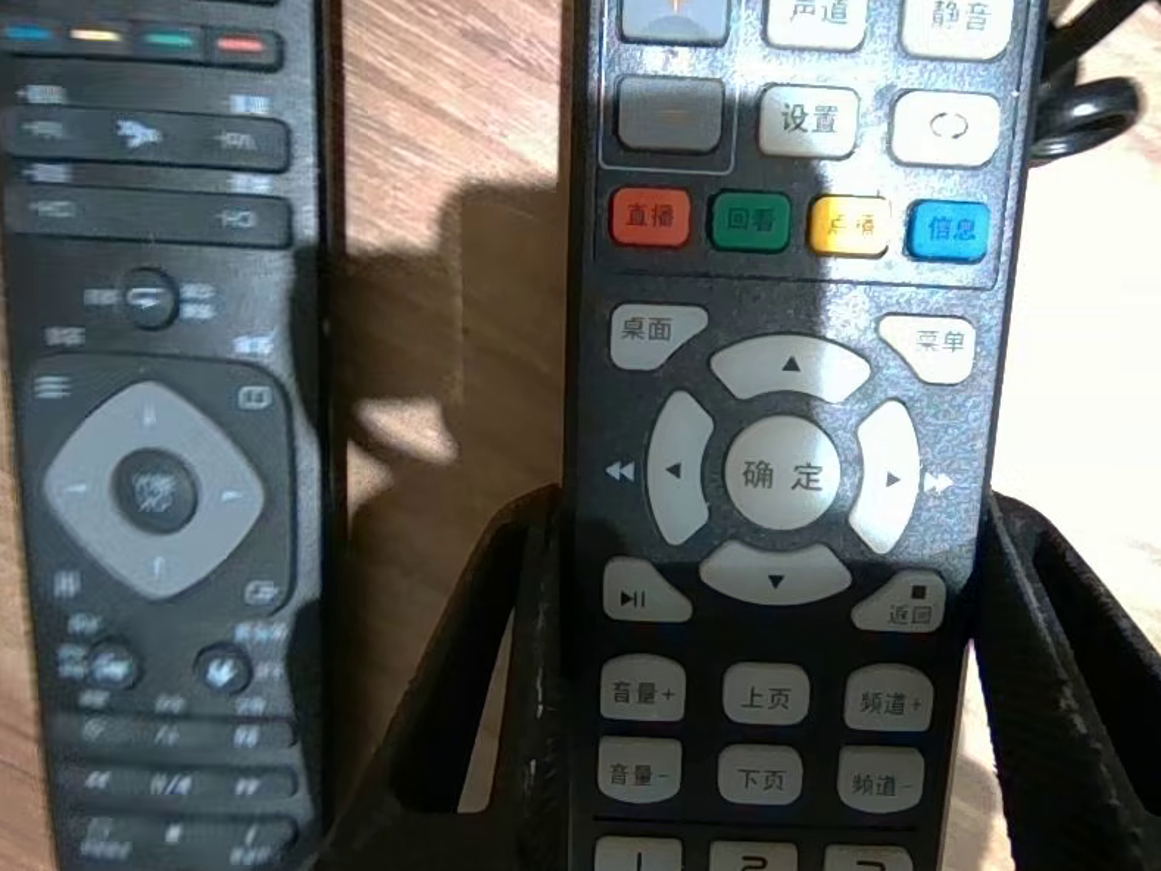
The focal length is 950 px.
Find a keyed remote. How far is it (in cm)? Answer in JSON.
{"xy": [156, 91], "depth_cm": 13.1}
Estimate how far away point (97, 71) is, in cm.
13.1
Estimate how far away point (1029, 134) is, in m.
0.08
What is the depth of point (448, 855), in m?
0.06
